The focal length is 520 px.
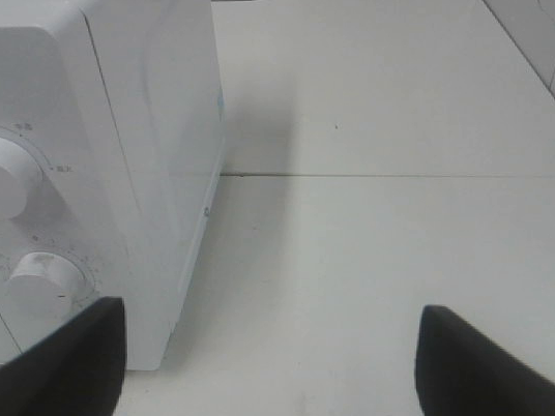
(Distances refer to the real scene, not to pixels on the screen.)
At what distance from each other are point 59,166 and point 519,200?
15.28 inches

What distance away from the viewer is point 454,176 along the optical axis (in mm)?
501

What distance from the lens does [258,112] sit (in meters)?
0.634

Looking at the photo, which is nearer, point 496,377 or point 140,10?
point 496,377

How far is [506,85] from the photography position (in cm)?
61.9

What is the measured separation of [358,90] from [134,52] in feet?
1.310

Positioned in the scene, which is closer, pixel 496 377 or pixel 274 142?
pixel 496 377

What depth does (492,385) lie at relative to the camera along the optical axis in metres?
0.094

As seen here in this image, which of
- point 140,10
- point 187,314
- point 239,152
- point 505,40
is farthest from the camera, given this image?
point 505,40

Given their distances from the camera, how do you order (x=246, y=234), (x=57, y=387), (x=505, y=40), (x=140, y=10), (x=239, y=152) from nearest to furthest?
(x=57, y=387) < (x=140, y=10) < (x=246, y=234) < (x=239, y=152) < (x=505, y=40)

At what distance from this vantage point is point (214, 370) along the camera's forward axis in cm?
36.5

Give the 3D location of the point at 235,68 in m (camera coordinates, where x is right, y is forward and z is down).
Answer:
(-0.059, 0.732, -0.198)

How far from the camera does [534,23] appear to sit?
662mm

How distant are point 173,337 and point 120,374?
290 millimetres

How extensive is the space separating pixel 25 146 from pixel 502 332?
0.322m

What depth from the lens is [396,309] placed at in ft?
1.274

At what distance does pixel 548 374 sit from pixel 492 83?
23.88 inches

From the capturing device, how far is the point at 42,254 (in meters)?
0.284

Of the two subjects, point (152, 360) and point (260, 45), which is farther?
point (260, 45)

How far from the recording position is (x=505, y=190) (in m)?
0.478

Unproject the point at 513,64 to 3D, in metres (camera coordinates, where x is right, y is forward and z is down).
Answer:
(0.296, 0.654, -0.180)

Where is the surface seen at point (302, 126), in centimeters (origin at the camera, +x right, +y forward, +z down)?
(2.9, 59.7, -9.4)

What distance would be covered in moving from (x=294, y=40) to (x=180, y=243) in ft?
1.636
